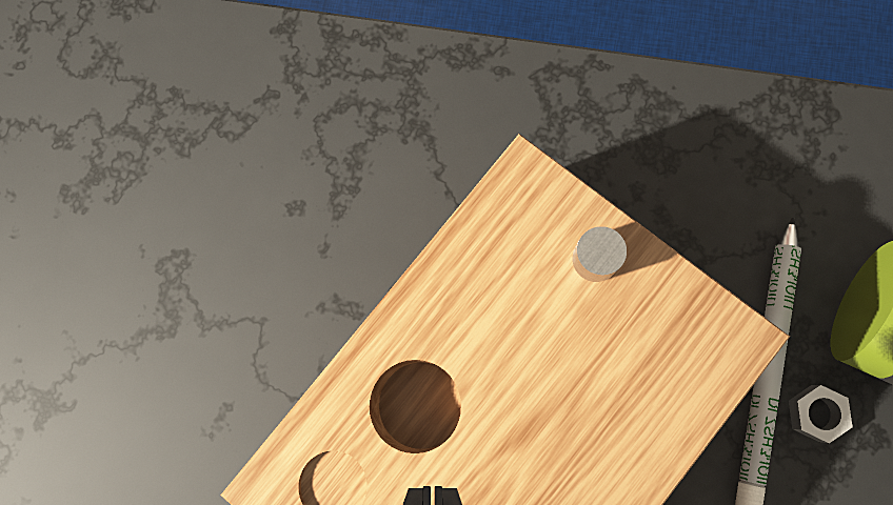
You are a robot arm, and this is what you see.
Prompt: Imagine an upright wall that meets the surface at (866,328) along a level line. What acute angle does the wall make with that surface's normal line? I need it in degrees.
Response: 90 degrees

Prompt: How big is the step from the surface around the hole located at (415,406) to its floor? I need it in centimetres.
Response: 2cm

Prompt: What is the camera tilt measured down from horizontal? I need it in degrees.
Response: 79 degrees

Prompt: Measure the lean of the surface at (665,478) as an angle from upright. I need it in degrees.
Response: 90 degrees

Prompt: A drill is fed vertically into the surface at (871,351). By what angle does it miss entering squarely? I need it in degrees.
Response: 57 degrees

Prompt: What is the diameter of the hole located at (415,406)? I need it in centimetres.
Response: 3cm

